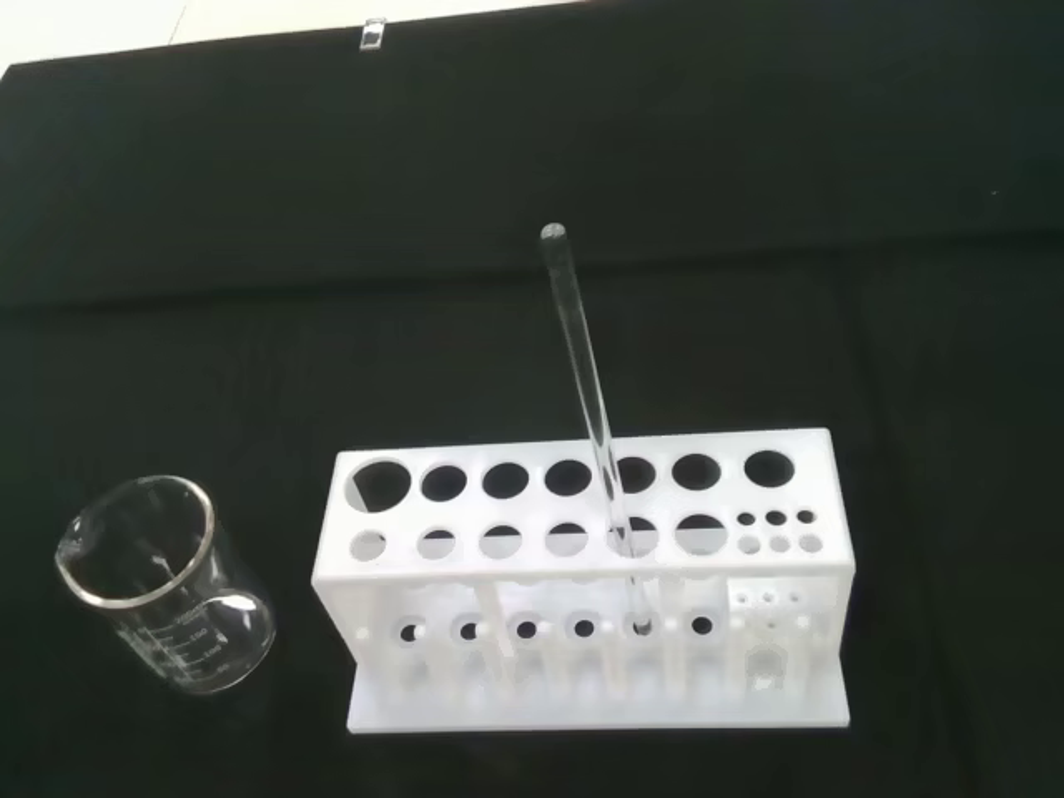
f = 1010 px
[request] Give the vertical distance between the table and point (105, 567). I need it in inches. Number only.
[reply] 3.0
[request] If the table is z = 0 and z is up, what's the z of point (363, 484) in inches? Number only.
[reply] 3.1
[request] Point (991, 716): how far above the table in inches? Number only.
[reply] 0.0
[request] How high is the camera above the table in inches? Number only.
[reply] 18.0
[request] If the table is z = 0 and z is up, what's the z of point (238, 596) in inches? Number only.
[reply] 1.7
